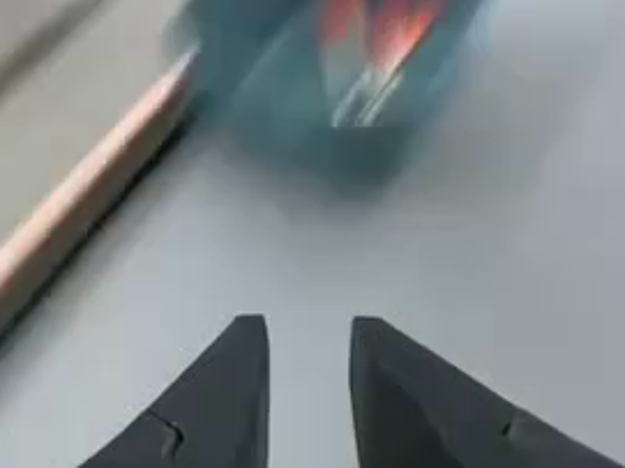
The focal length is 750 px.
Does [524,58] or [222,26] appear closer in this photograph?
[222,26]

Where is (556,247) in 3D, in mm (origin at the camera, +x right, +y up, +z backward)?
(123, -7, -393)

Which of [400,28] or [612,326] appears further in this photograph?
[400,28]

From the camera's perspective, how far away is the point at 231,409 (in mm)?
74

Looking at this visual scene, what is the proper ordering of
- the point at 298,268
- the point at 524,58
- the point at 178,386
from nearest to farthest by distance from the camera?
the point at 178,386
the point at 298,268
the point at 524,58

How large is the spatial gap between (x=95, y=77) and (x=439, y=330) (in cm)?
157.2

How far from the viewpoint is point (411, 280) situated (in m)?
0.380

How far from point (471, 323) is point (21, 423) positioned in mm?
214

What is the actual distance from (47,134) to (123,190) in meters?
1.345

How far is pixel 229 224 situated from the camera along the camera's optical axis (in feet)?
1.316

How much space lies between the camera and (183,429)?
69 mm

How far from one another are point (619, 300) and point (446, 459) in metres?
0.332

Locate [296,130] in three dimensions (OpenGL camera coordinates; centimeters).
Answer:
(-0.9, 5.2, -37.1)

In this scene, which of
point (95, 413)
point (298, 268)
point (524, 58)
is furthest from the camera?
point (524, 58)

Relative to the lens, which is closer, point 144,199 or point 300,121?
point 300,121

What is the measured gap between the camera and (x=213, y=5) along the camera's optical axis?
1.386 feet

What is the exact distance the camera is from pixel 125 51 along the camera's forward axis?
1821mm

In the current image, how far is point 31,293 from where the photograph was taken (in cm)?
36.0

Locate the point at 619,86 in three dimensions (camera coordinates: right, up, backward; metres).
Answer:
(0.184, 0.090, -0.469)

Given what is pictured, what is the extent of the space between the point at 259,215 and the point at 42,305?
0.123 meters

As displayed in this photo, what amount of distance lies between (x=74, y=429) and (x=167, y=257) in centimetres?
10.1

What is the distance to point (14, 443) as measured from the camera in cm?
32.3

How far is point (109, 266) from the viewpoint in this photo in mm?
384
